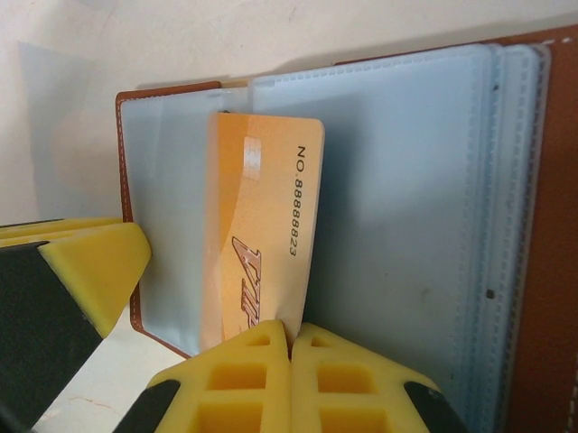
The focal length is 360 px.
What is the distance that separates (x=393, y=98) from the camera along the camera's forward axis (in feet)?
0.24

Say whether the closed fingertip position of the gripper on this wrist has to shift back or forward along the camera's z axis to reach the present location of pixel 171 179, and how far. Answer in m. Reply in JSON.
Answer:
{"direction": "forward", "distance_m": 0.031}

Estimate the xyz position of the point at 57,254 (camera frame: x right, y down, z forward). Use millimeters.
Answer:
(-69, 11, 105)

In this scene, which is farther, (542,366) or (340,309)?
(340,309)

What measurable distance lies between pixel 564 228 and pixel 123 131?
146 mm

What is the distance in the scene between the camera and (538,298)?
0.208 ft

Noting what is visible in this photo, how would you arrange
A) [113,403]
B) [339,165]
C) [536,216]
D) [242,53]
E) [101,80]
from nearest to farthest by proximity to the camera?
[536,216], [339,165], [242,53], [101,80], [113,403]

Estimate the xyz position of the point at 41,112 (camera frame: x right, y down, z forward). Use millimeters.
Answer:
(-155, -66, 223)

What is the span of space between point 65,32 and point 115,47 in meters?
0.06

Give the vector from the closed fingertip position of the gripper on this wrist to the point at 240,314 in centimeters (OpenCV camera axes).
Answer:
(-1.5, -0.5, 0.9)

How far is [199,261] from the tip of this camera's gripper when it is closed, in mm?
44

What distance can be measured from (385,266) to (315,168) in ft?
0.09

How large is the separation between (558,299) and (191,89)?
12.2 cm

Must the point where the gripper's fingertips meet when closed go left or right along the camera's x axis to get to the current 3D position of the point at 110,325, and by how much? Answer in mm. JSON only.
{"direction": "left", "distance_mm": 59}

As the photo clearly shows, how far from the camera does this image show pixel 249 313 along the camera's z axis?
0.10m

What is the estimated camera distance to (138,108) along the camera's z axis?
13.3 centimetres

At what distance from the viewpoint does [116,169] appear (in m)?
0.17

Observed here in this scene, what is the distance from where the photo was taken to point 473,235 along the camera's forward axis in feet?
0.22

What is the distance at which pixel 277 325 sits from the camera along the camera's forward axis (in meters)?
0.09

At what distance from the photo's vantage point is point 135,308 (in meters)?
0.15

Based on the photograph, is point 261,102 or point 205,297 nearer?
point 261,102

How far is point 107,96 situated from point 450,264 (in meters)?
0.17

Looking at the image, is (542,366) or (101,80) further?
(101,80)

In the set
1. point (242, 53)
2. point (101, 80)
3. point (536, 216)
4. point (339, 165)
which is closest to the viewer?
point (536, 216)

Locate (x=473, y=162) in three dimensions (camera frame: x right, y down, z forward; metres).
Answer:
(0.035, -0.010, 0.066)

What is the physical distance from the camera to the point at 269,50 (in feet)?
0.35

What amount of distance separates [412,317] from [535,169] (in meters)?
0.04
